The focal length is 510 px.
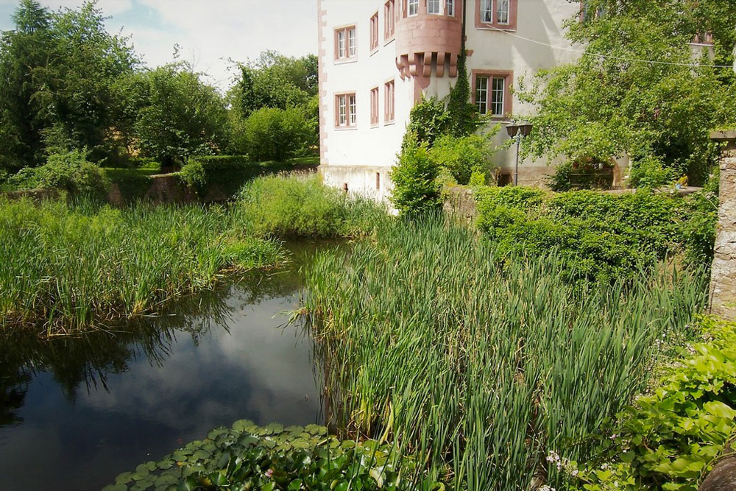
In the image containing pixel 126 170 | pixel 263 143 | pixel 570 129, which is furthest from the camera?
pixel 263 143

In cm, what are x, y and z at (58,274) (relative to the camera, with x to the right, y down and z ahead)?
(-439, 41, 729)

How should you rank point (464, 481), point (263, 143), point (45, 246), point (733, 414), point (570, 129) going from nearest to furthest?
point (733, 414)
point (464, 481)
point (45, 246)
point (570, 129)
point (263, 143)

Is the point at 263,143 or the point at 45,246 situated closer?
the point at 45,246

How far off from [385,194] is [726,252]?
1118cm

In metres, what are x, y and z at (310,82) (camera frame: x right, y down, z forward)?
(-5.05, -14.21, 44.84)

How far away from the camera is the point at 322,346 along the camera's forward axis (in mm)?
6969

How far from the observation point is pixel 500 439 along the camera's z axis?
10.6 feet

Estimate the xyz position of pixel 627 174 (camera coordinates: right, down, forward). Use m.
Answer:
(6.20, -1.69, 12.27)

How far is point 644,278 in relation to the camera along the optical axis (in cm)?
623

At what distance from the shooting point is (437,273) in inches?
265

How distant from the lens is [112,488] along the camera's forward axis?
12.7 feet

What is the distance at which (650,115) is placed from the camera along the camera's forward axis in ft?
37.8

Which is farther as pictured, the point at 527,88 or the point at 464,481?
the point at 527,88

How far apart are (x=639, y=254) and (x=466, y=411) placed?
4.51 meters

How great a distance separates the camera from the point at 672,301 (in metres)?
5.42

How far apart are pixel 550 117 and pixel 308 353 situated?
8.78 meters

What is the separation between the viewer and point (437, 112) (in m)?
14.3

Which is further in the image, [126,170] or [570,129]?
[126,170]

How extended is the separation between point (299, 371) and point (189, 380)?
1.31 m

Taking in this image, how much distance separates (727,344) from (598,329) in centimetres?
150

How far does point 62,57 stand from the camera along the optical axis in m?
20.8

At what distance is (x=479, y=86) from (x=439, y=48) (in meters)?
1.84
